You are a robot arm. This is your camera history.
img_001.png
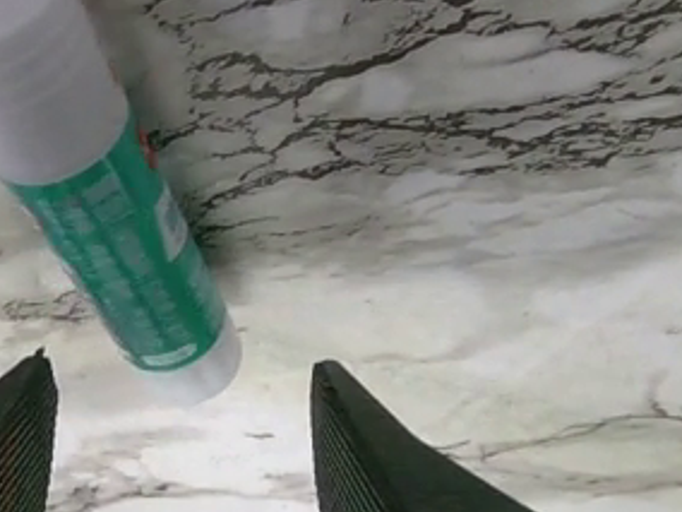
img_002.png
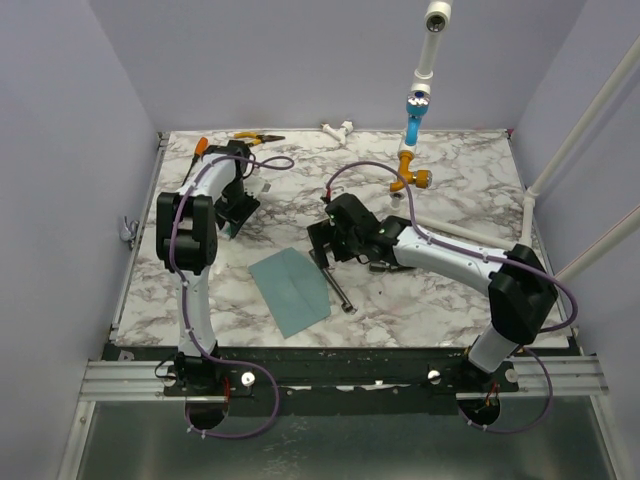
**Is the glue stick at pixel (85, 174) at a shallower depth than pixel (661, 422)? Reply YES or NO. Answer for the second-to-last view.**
YES.

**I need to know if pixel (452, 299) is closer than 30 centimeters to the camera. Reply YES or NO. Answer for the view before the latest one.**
YES.

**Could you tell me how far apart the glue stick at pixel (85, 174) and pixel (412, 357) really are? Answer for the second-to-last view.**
Roughly 9.1 centimeters.

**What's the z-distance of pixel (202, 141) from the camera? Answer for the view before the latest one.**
Maybe 13.7 centimeters.

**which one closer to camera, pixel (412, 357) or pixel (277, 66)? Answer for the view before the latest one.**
The closer one is pixel (277, 66).

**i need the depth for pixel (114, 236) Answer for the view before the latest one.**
It's 12.4 centimeters away.

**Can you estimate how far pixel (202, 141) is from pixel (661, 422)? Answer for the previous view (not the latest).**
About 12.6 centimeters, straight-line.

